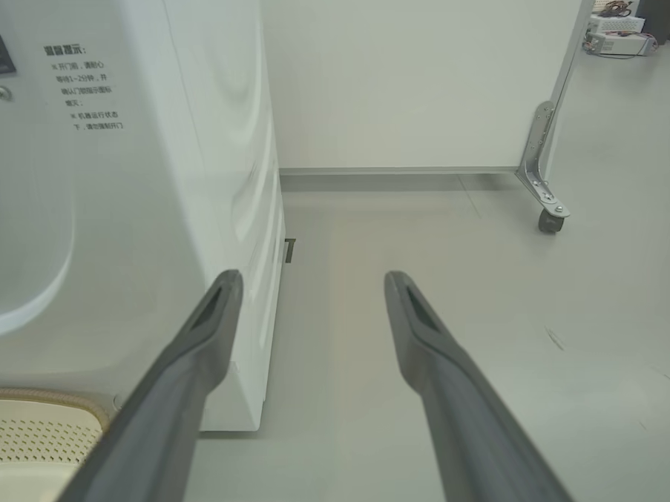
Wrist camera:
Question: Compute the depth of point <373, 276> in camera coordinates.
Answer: 69.9 cm.

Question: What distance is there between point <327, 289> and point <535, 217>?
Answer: 51.3 cm.

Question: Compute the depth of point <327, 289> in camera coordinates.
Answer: 67.1 cm.

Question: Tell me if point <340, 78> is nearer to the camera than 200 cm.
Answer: Yes.

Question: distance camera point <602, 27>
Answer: 213.8 cm.

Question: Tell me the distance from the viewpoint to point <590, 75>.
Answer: 173.5 cm.

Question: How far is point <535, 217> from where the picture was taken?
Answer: 85.3 cm.

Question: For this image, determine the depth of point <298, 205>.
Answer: 88.6 cm.

